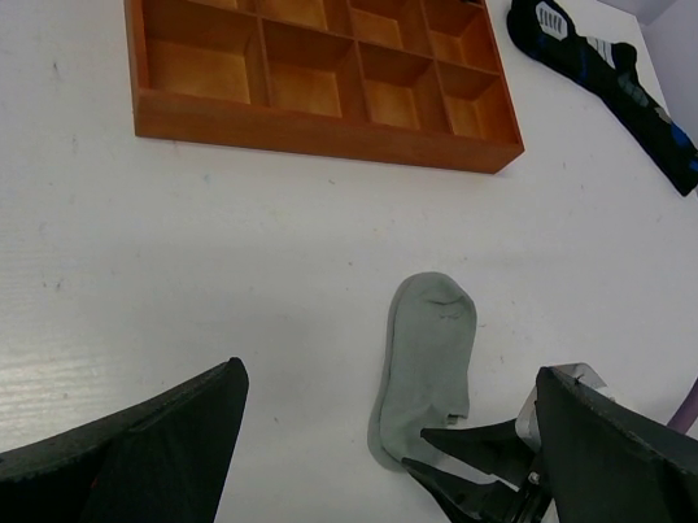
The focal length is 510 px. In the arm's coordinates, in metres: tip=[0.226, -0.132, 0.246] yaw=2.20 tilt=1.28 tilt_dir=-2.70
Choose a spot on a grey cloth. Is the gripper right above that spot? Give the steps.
Grey cloth: at (432, 317)
Going straight down, the gripper lands at: (222, 441)
Error right in the picture ≈ 0.165 m
Error up in the picture ≈ 0.118 m
Picture right, in the arm's axes = (cos(yaw), sin(yaw)) = (cos(2.20), sin(2.20)) = (-0.589, 0.808)
Picture up, in the arm's axes = (-sin(yaw), cos(yaw)) = (-0.808, -0.589)
Move = error right × picture right + error up × picture up = 0.165 × (-0.589, 0.808) + 0.118 × (-0.808, -0.589) = (-0.193, 0.064) m
Target = tip + move = (0.226, -0.132) + (-0.193, 0.064) = (0.033, -0.068) m
Distance to move = √((-0.193)² + 0.064²) = 0.203 m
Lined up (within 0.02 m)? 0.203 ≥ 0.02, so no
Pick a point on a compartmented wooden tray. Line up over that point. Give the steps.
Compartmented wooden tray: at (383, 81)
Going straight down, the gripper lands at: (222, 441)
Error right in the picture ≈ 0.103 m
Error up in the picture ≈ 0.348 m
Picture right, in the arm's axes = (cos(yaw), sin(yaw)) = (cos(2.20), sin(2.20)) = (-0.589, 0.808)
Picture up, in the arm's axes = (-sin(yaw), cos(yaw)) = (-0.808, -0.589)
Move = error right × picture right + error up × picture up = 0.103 × (-0.589, 0.808) + 0.348 × (-0.808, -0.589) = (-0.342, -0.122) m
Target = tip + move = (0.226, -0.132) + (-0.342, -0.122) = (-0.116, -0.254) m
Distance to move = √((-0.342)² + (-0.122)²) = 0.363 m
Lined up to begin with (within 0.02 m)? 0.363 ≥ 0.02, so no
